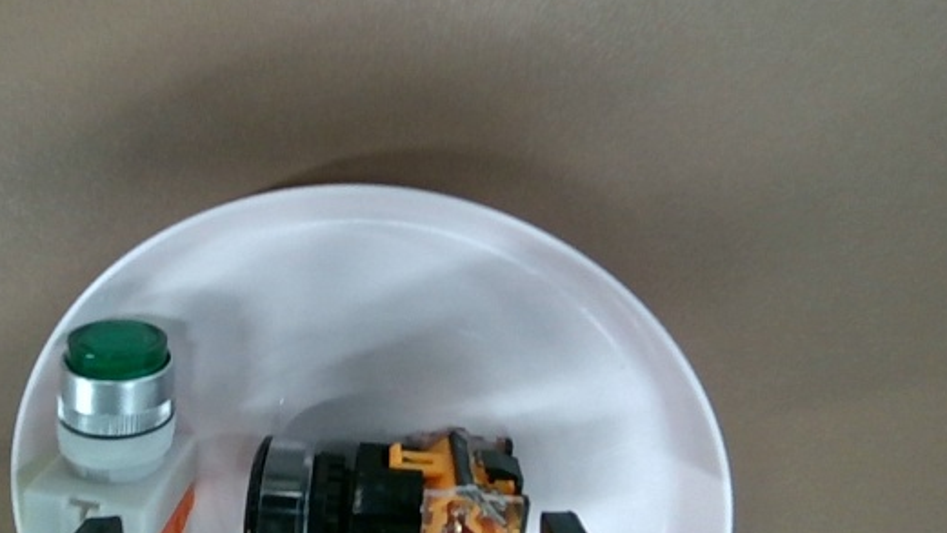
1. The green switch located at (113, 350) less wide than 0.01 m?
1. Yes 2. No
2. No
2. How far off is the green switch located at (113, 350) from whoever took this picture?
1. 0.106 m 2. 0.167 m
2. 0.167 m
